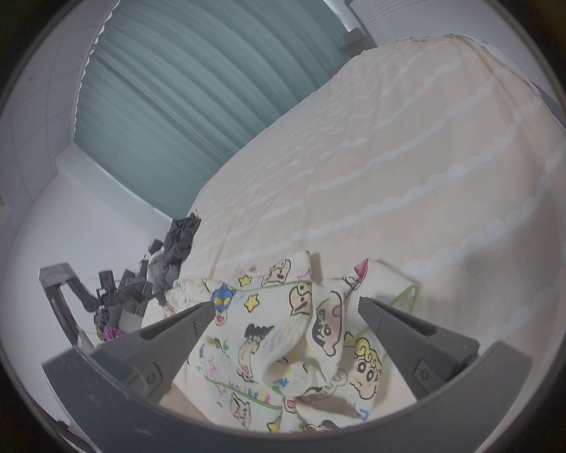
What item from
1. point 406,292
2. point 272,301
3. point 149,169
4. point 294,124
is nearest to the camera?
point 406,292

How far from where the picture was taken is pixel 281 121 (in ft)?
2.750

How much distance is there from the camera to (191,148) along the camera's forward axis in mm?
1430

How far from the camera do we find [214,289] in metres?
0.256

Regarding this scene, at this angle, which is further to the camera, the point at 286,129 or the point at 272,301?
the point at 286,129

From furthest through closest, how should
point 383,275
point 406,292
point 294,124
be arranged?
point 294,124, point 383,275, point 406,292

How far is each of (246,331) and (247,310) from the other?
26 millimetres

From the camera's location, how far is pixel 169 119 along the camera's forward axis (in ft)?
3.754

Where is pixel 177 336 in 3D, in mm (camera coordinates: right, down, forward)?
(-46, 48, 49)

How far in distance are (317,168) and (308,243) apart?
0.151m

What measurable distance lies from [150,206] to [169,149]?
118.8 centimetres

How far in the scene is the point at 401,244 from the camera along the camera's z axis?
12.5 centimetres

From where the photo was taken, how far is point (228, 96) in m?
1.084

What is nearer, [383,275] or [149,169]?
[383,275]

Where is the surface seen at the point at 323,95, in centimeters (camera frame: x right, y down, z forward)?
(19.6, -62.1, 57.6)

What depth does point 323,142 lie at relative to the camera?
0.320 m

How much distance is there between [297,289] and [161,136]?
2065mm

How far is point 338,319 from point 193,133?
1.866 m

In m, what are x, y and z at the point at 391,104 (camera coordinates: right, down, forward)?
(0.196, -0.219, 0.190)

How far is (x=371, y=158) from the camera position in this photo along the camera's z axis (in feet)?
0.639

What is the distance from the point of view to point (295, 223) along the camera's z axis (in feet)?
0.797

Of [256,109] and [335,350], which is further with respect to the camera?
[256,109]
